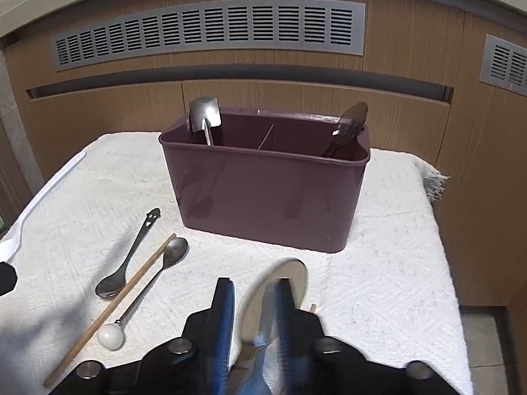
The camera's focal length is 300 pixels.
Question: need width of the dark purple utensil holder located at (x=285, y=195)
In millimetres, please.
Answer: 175 millimetres.

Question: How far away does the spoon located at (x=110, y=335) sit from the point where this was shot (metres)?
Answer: 0.214 metres.

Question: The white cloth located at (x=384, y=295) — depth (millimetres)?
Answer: 245 millimetres.

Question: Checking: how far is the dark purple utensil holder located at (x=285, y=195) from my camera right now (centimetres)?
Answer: 25.8 centimetres.

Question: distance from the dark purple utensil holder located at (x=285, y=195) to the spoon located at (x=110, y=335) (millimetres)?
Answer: 191 millimetres.

